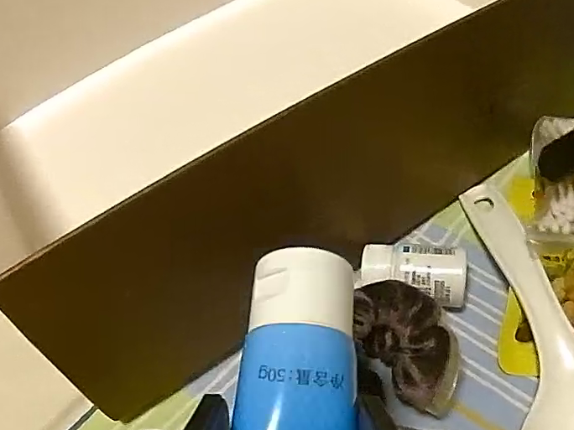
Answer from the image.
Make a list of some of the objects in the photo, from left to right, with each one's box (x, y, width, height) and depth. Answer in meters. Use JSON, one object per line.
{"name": "dark hair scrunchie", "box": [353, 280, 105, 135], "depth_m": 0.248}
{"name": "small white bottle", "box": [357, 243, 111, 66], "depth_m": 0.268}

